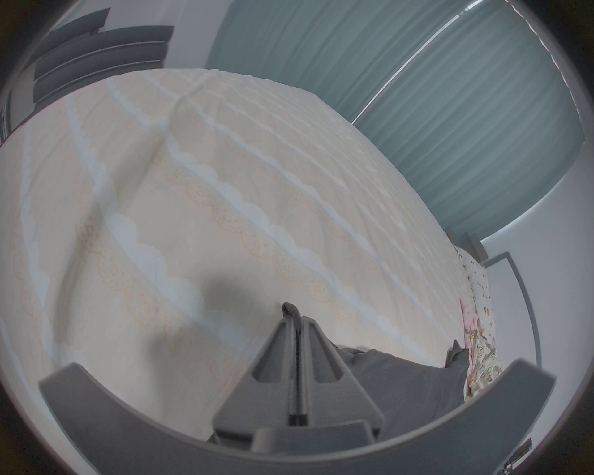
Which is farther out, the surface at (x=209, y=194) or the surface at (x=374, y=129)?
the surface at (x=374, y=129)
How far away from the viewer does the surface at (x=370, y=212) sit?
25.3 cm
What's the depth to the surface at (x=398, y=123)?
93.3 cm
How much distance separates the camera from the surface at (x=345, y=180)?
25.9 cm
Is the surface at (x=352, y=317) less than 30 cm out from the lens? Write 1 for yes and 0 for no.
1
What's the 3D distance the surface at (x=370, y=212) to the surface at (x=250, y=192)?
20.1 cm
Is the surface at (x=250, y=192) nearer than 30 cm to the camera or not? Write 1 for yes and 0 for no.
1
How far apart are the surface at (x=209, y=194) and the surface at (x=374, y=129) in real space, point to point?
140.3 cm
